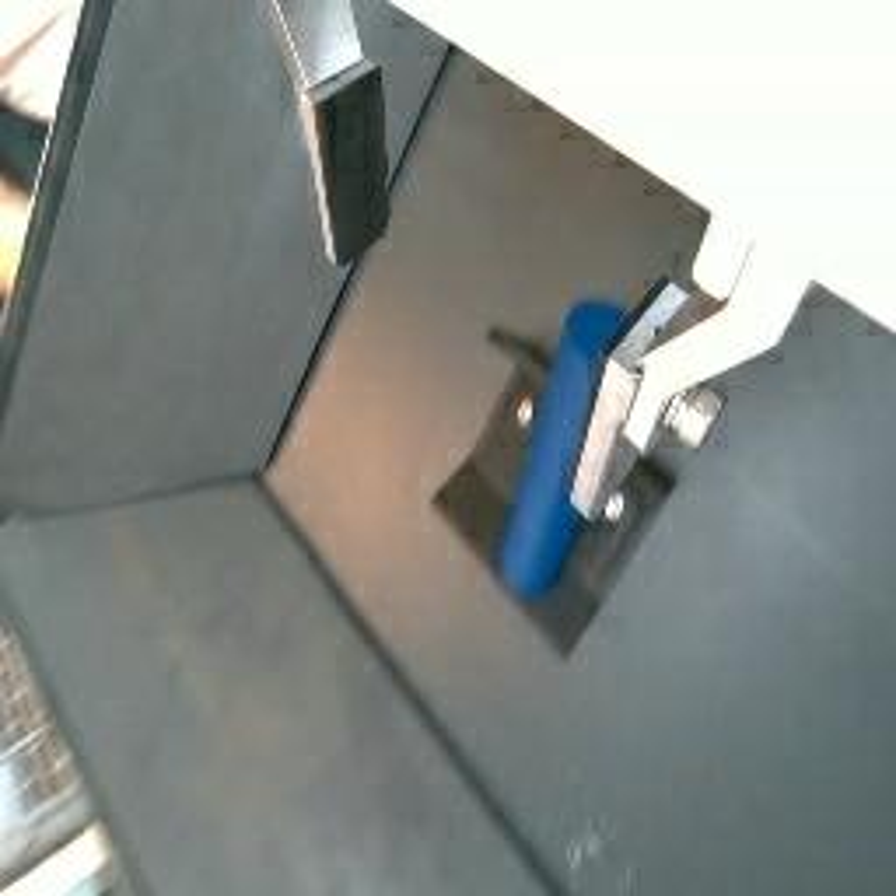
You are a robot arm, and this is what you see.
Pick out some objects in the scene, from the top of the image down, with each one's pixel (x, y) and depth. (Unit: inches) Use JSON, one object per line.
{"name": "black mounting bracket", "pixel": [477, 498], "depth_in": 15.3}
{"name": "blue cylinder", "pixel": [540, 530], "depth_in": 12.4}

